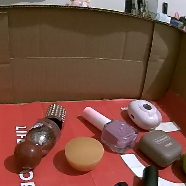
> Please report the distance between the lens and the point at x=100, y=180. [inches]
6.9 inches
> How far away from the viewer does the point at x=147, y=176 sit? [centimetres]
17.1 centimetres
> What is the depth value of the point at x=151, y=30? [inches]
11.7 inches
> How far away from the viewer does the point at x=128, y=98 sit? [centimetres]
33.8 centimetres
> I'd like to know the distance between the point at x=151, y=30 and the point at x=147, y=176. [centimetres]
21.6 centimetres
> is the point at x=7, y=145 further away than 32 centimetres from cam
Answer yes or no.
no
